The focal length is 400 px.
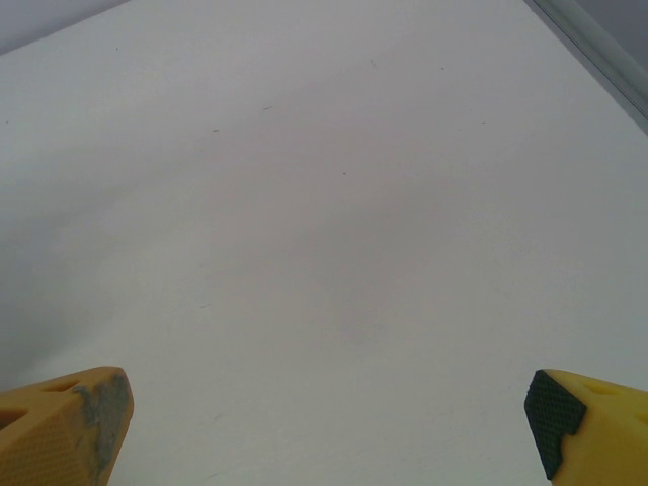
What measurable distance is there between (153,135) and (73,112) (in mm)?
105

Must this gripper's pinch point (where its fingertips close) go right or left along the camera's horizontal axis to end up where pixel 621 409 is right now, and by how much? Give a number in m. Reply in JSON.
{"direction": "right", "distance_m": 0.052}

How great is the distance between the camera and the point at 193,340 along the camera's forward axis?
0.29 meters

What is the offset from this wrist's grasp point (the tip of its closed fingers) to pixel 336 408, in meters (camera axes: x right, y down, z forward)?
(0.006, 0.074, 0.168)

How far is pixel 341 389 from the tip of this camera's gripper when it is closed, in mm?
183

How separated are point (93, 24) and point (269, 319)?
16.29 inches

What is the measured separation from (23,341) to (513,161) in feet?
1.36

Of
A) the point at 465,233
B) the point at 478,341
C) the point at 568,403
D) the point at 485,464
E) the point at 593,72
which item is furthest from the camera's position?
the point at 593,72

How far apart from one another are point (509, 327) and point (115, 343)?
28.8cm

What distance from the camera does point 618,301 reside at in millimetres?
258

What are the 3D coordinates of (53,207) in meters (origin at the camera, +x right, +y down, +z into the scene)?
(-0.252, -0.033, 0.361)

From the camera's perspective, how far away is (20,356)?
0.31 metres

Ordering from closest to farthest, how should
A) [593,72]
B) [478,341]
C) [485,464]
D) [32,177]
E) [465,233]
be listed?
[485,464] → [478,341] → [465,233] → [593,72] → [32,177]

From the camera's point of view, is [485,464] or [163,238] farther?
[163,238]

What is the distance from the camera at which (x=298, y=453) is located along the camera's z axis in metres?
0.26

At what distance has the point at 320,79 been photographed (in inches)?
14.43

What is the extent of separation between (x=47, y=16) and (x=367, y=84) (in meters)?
0.39

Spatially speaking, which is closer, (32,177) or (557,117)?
(557,117)

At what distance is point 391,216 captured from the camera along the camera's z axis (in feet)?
1.00

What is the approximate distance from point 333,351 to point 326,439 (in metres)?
0.06

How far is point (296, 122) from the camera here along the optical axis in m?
0.35

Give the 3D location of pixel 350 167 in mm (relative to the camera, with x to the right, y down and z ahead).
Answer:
(20, -62, 327)

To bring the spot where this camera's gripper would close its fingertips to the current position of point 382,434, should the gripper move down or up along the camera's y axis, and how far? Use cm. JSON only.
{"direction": "down", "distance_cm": 8.7}

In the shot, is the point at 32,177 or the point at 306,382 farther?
the point at 32,177

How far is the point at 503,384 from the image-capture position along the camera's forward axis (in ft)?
0.82

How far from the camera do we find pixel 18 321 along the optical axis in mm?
323

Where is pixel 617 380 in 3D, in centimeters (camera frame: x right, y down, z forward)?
(18.0, 8.5, 24.2)
